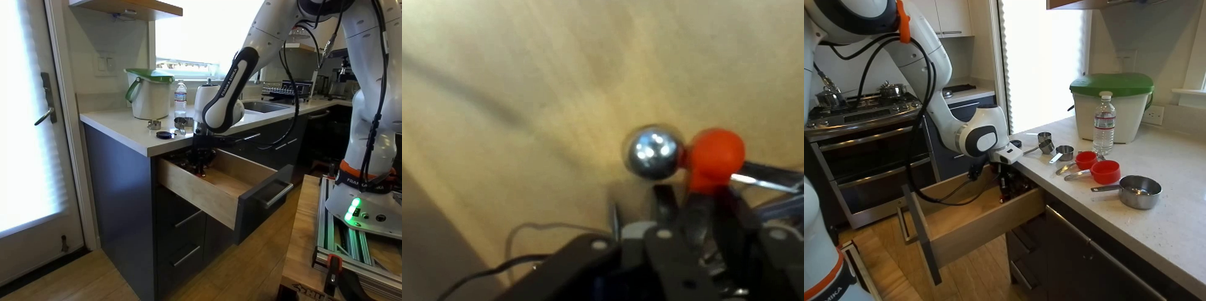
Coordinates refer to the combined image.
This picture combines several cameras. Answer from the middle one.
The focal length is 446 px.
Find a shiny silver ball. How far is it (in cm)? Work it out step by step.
Location: (654, 153)
Endpoints: (625, 144), (680, 159)
Span in pixels = √((680 − 625)² + (159 − 144)²) = 57 px
Real span ≈ 2.1 cm
Depth = focal length × real span / span in pixels = 446 × 2.1 / 57 = 16.4 cm
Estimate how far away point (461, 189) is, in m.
0.171
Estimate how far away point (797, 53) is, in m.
0.154
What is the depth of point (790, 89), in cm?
16.0
